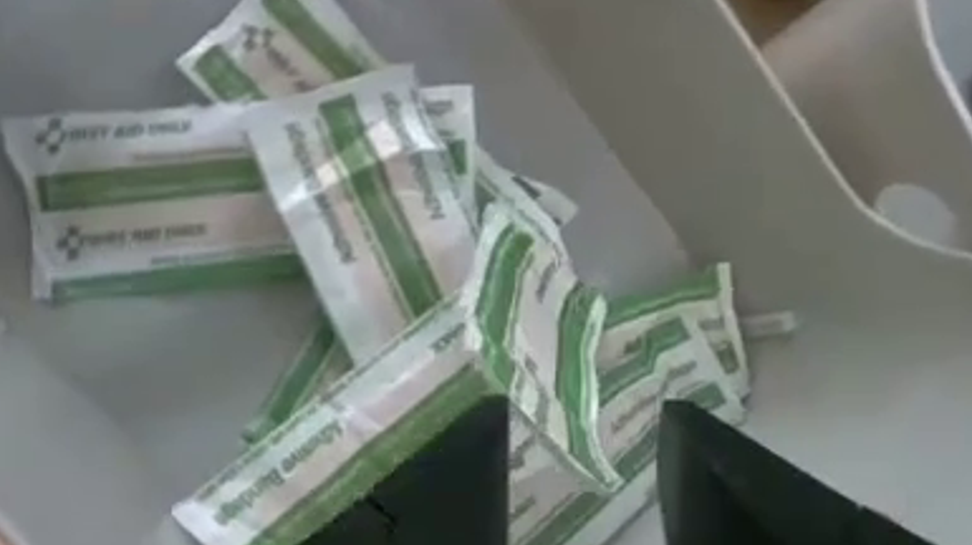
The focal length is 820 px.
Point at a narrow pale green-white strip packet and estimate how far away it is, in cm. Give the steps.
Location: (289, 46)
Endpoints: (235, 100), (340, 5)
Apparent size = √((340 − 235)² + (100 − 5)²) = 142 px
True size ≈ 3.0 cm
Depth = focal length × true size ÷ apparent size = 820 × 3.0 ÷ 142 = 17.3 cm
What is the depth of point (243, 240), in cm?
16.5
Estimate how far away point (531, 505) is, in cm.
17.5
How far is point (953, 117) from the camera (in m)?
0.13
